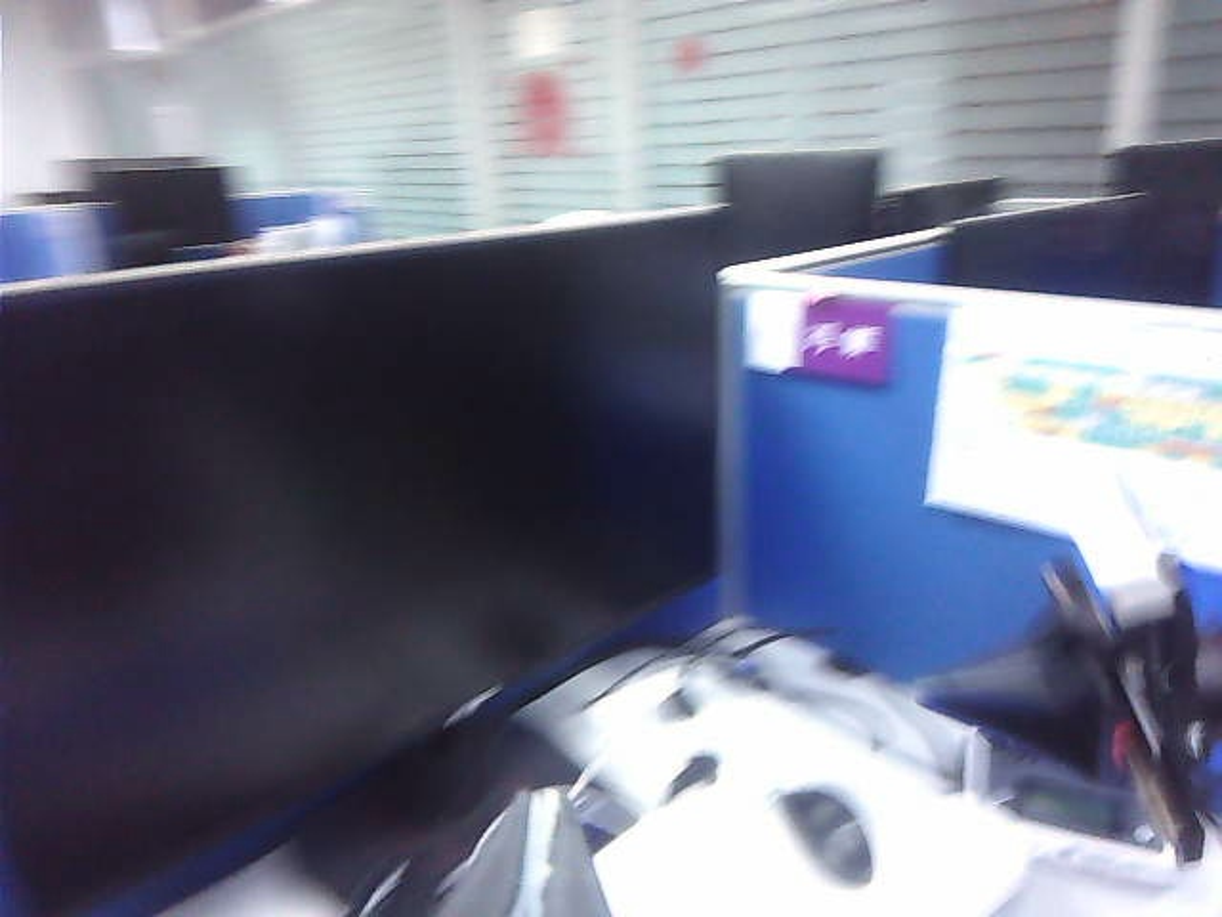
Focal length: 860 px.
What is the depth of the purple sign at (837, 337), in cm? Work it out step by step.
True size ≈ 9.2 cm
Endpoints: (803, 333), (888, 344)
Apparent size = √((888 - 803)² + (344 - 333)²) = 86 px
Distance from the camera = focal length · true size / apparent size = 860 · 9.2 / 86 = 92.0 cm
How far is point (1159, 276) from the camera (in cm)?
141.1
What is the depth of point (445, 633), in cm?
64.3
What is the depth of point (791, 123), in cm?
203.5
